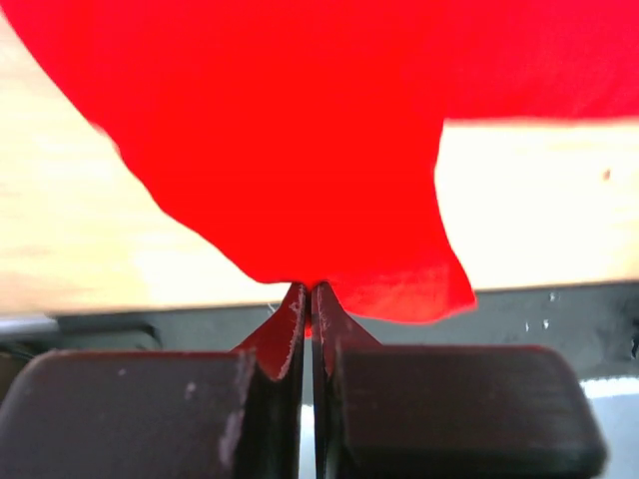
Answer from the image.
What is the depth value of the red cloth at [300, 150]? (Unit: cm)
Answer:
24.2 centimetres
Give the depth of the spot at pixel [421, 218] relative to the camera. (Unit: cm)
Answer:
27.5 centimetres
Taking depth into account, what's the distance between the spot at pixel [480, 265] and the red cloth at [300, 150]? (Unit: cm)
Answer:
16.7 centimetres
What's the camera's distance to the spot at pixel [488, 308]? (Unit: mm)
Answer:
319 millimetres
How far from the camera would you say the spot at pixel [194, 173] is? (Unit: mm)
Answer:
241 millimetres
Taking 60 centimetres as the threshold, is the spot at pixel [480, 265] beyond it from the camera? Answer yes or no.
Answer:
No
